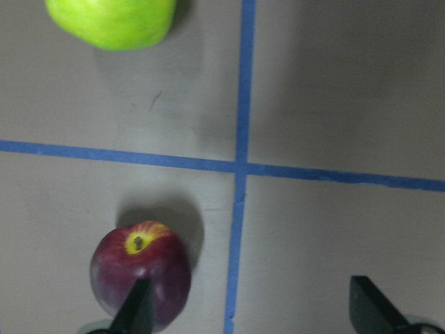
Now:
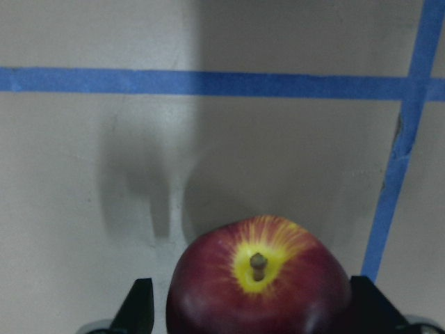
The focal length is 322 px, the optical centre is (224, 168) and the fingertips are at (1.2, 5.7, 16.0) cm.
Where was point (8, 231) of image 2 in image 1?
[28, 224]
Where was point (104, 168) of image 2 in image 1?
[79, 195]
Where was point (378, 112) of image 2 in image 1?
[223, 178]
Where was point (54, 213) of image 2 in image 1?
[53, 216]
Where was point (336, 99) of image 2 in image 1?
[199, 170]
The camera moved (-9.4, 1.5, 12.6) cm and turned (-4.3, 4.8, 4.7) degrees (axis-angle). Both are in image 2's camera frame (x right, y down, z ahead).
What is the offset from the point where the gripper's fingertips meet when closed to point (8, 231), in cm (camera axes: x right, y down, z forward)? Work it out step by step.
Match in image 1: (28, 224)
Lens distortion: small, but there's too little parallax to triangulate reliably
Depth ≈ 16.2 cm
Right of the camera = (x − centre x) × depth ÷ focal length = (8 − 224) × 16.2 ÷ 322 = -10.9 cm
Down from the camera = (y − centre y) × depth ÷ focal length = (231 − 168) × 16.2 ÷ 322 = 3.2 cm
From the fingertips = (right, down, depth) − fingertips = (-10.9, 3.2, 16.2) − (1.2, 5.7, 16.0) = (-12.1, -2.5, 0.2) cm
Between the fingers? no
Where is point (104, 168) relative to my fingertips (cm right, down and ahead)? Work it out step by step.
Match in image 1: (79, 195)
Lens distortion: small
Corrected for the turn = (79, 195) rotated by (4.3, -4.8, -4.7) degrees = (48, 185)
Shift in x = 48 − 104 = -56 px
Pixels from centre = 48 − 224 = -176 px
Depth = (focal length × move right − pixels from centre × move ahead) ÷ shift = (322 × (-9.4) − (-176) × 12.6) ÷ (-56) = (-3026.8 − (-2217.6)) ÷ (-56) = -809.2 ÷ (-56) = 14.5 cm
Right of the camera = (x − centre x) × depth ÷ focal length = (104 − 224) × 14.5 ÷ 322 = -5.4 cm
Down from the camera = (y − centre y) × depth ÷ focal length = (168 − 168) × 14.5 ÷ 322 = 0.0 cm
From the fingertips = (right, down, depth) − fingertips = (-5.4, 0.0, 14.5) − (1.2, 5.7, 16.0) = (-6.6, -5.7, -1.5) cm
Between the fingers? no
